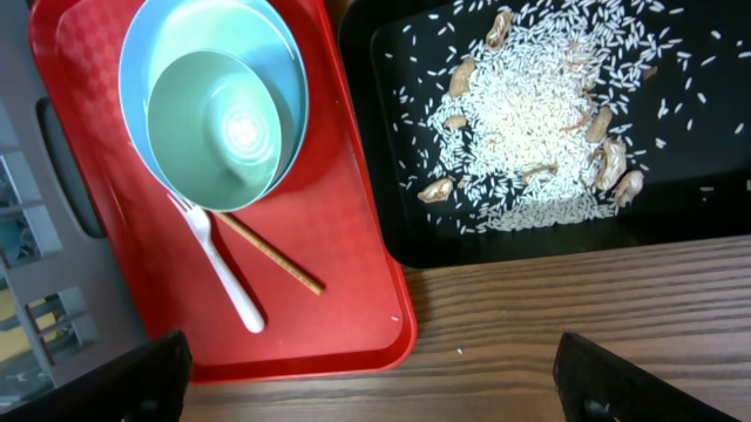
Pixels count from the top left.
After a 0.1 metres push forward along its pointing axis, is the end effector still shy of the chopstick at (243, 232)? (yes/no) Yes
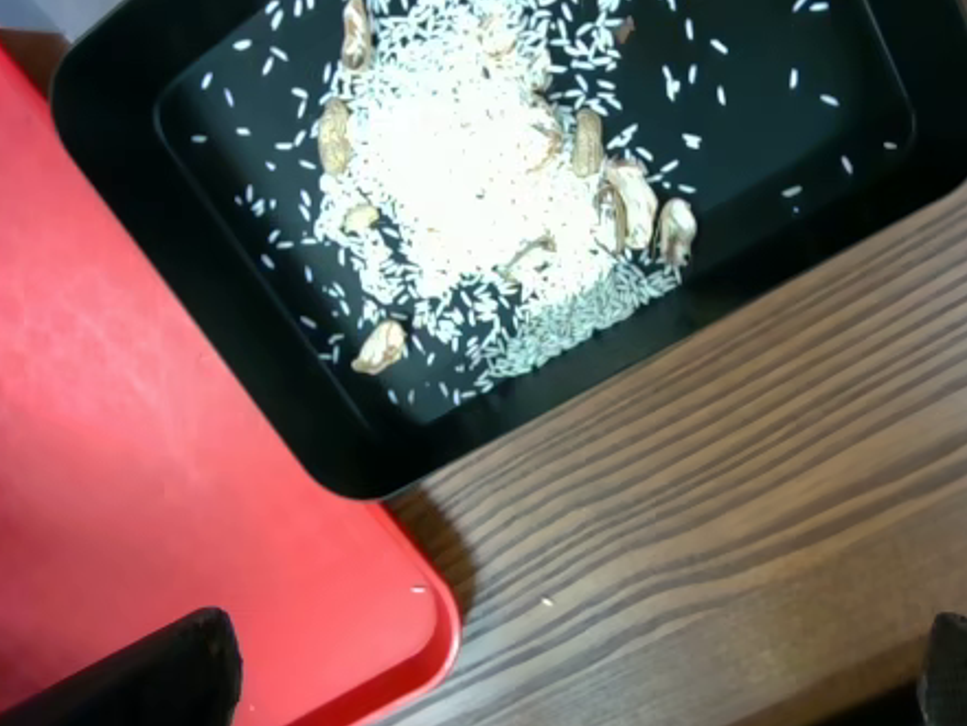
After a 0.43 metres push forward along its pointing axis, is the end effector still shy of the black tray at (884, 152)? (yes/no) No
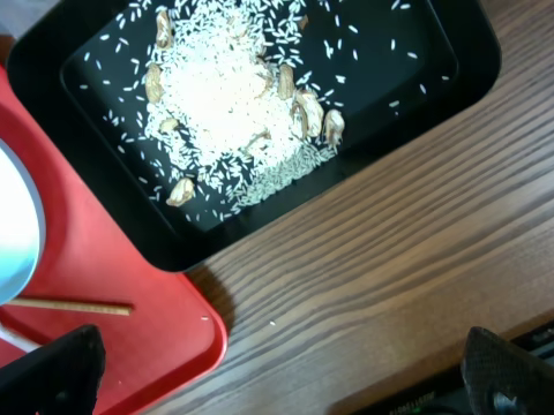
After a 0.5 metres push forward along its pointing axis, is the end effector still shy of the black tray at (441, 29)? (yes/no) No
